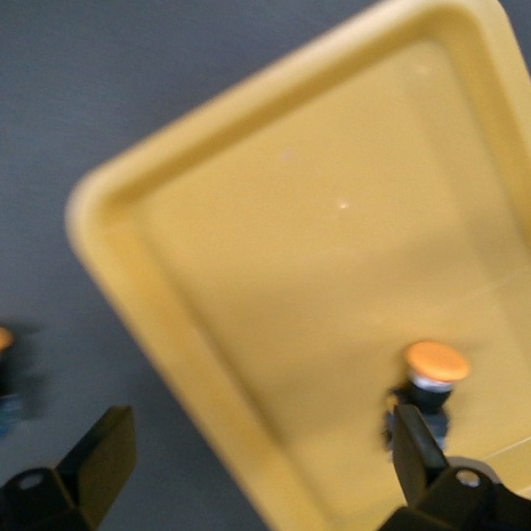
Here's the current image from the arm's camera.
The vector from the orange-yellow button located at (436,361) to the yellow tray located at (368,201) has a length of 4 inches.
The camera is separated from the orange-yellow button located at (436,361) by 11 inches.
